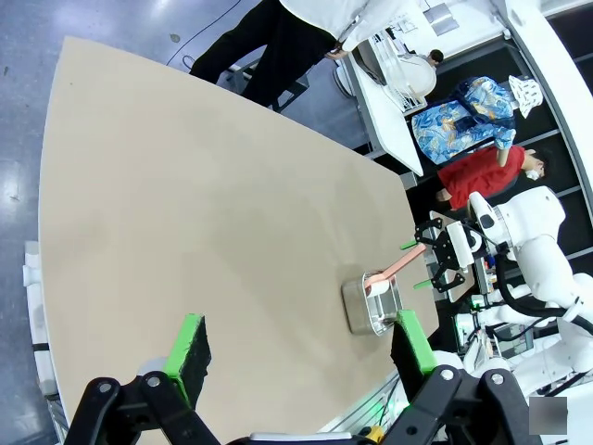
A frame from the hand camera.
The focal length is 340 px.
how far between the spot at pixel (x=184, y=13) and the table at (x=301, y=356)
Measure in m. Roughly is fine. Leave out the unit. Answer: 2.12
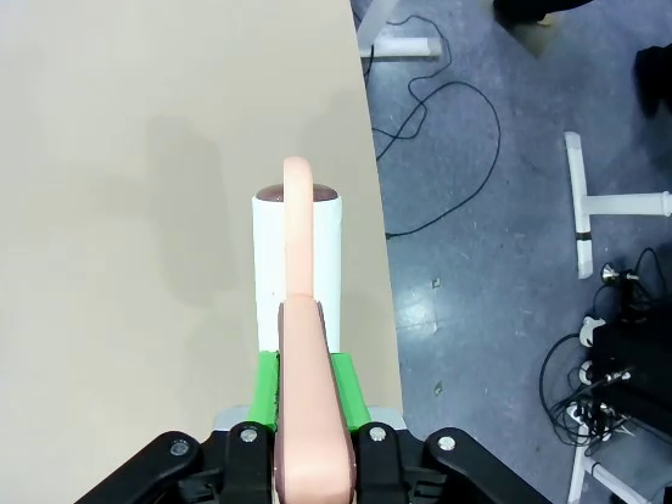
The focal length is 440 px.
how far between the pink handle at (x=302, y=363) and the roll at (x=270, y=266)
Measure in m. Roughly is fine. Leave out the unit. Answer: 0.07
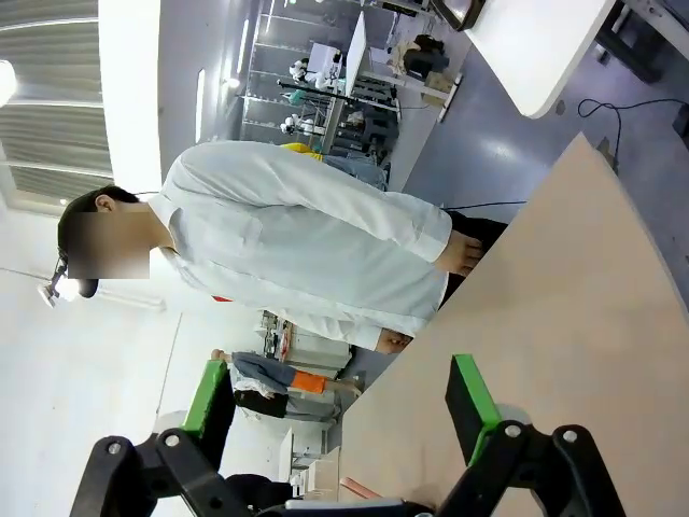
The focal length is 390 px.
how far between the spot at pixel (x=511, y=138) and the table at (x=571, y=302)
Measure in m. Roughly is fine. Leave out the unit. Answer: 1.86
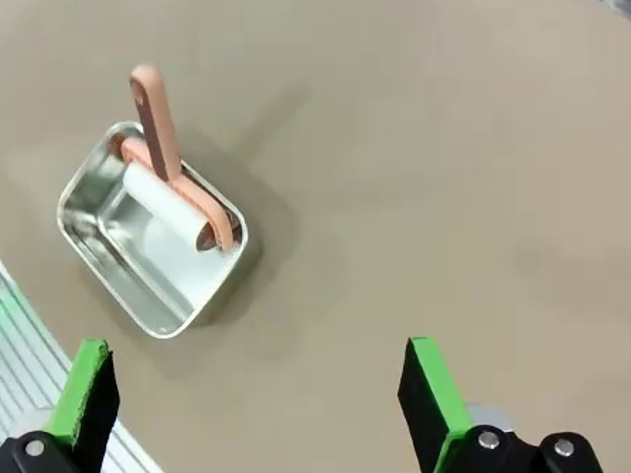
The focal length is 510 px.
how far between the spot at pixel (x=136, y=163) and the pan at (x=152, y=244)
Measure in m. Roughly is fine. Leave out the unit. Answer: 0.08
